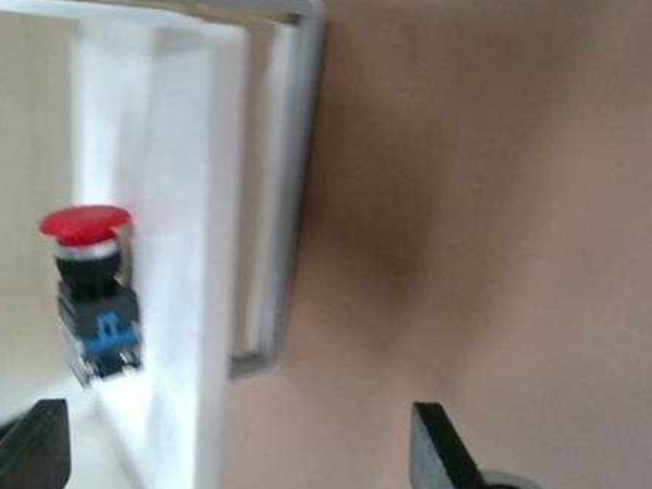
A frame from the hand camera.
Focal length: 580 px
Find: distance between gripper tips and the red-capped button.
1) 297mm
2) 1188mm
3) 148mm
4) 594mm
3)
